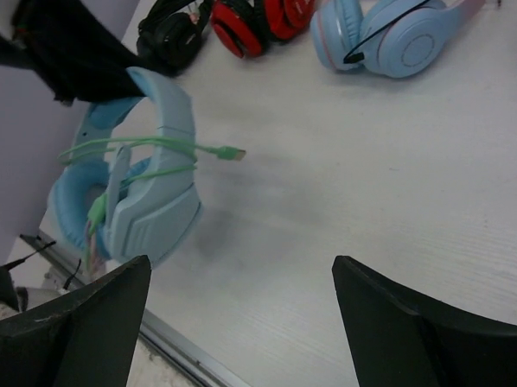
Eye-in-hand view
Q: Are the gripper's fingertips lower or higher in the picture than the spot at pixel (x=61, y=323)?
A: higher
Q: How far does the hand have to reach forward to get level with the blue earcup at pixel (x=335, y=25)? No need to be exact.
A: 30 cm
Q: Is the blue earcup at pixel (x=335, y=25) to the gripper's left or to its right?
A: right
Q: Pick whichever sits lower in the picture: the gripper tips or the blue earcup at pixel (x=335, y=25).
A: the gripper tips
